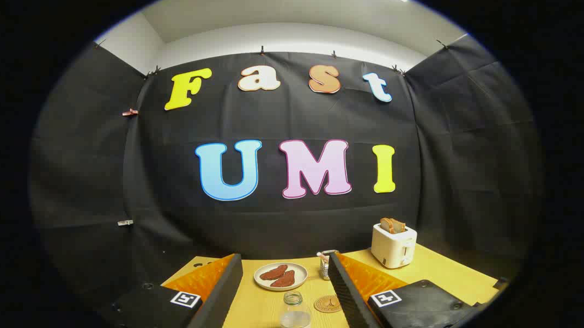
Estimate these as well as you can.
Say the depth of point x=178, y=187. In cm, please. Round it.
Around 72 cm.
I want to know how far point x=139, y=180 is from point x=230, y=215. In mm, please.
I get 566 mm.
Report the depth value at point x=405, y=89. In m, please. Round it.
Maybe 1.03 m.
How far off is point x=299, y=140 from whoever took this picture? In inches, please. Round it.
Roughly 33 in.
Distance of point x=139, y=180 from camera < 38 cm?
No
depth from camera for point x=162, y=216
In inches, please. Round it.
27 in or so.
